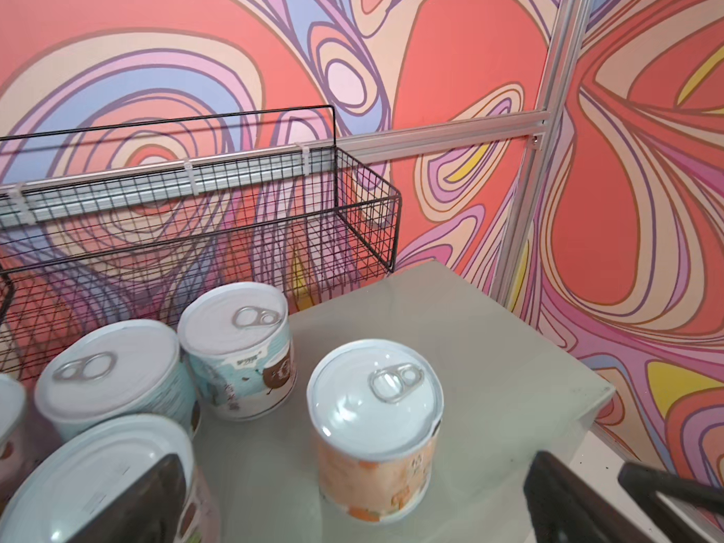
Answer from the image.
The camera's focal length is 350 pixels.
Question: For my depth test, please say which of the point at (153, 507) and the point at (485, 350) is the farther object.
Answer: the point at (485, 350)

Question: Depth of the point at (688, 471) from the viewer?
Answer: The camera is 56.8 cm from the point at (688, 471).

Question: depth of the point at (513, 351)
Answer: The point at (513, 351) sits about 30.4 cm away.

Question: Could you check if the point at (553, 488) is closer to the camera than 20 cm? (Y/N)
Answer: Y.

